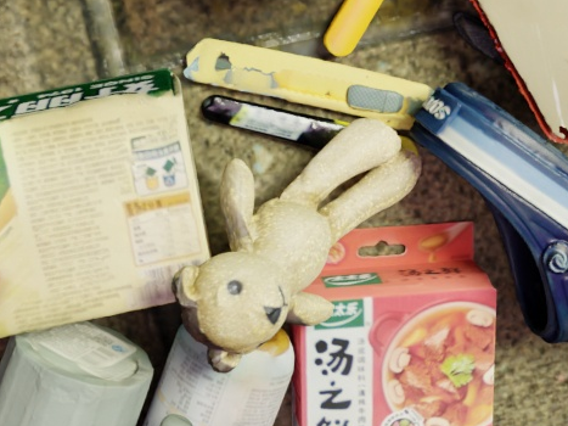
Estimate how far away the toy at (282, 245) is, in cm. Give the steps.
Edges: (377, 119), (213, 368)
True size ≈ 15.4 cm
Size in pixels = √((377 − 213)² + (368 − 119)²) = 298 px
Focal length ≈ 1120 px
Distance = focal length × true size / size in pixels = 1120 × 15.4 / 298 = 57.9 cm
